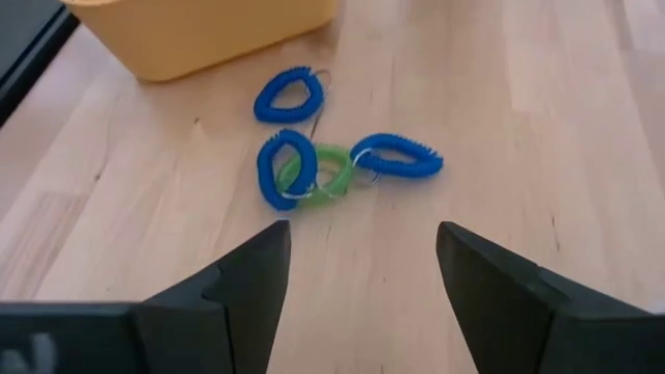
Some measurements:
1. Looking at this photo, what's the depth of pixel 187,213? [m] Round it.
~0.22 m
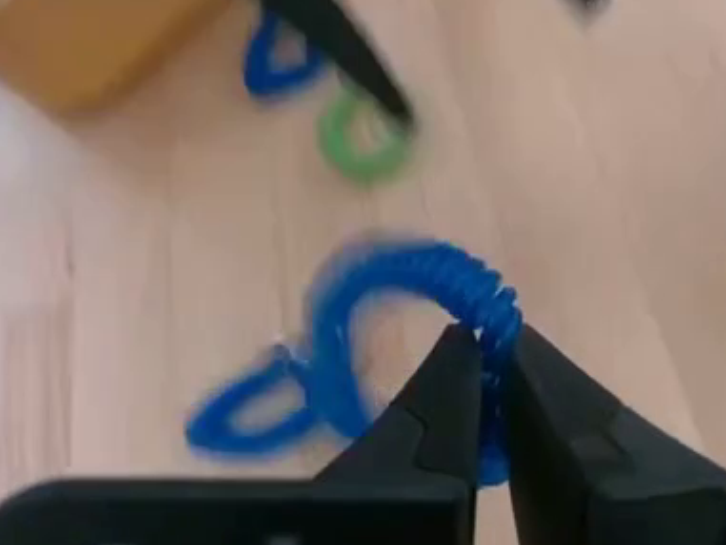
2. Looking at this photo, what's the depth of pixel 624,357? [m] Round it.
~0.22 m
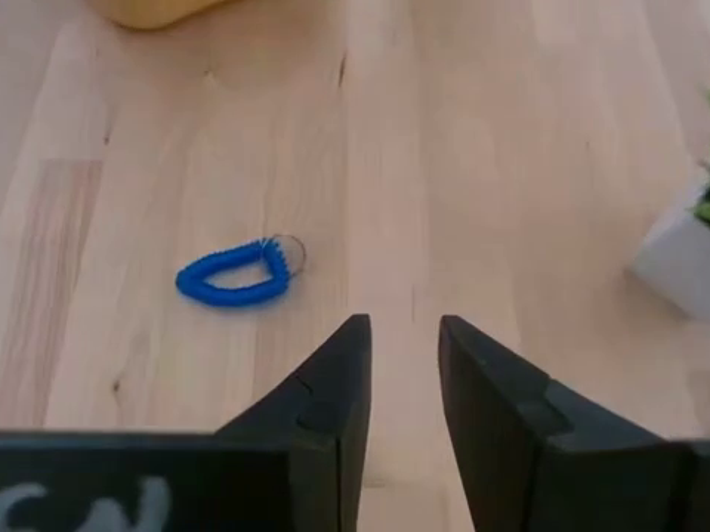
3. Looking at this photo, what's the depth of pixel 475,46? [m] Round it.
~0.34 m
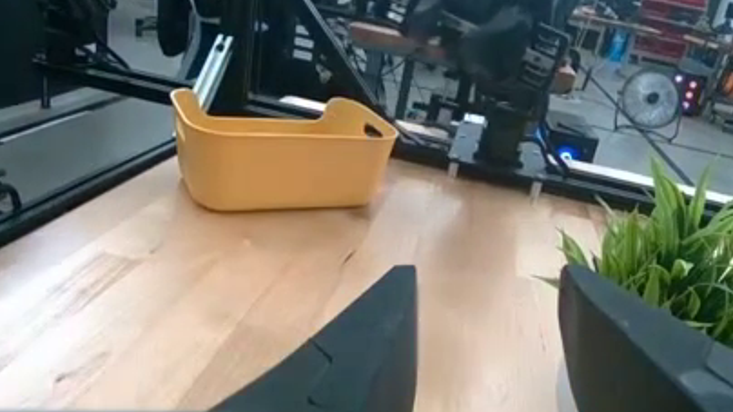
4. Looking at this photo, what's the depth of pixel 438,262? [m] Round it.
~0.52 m
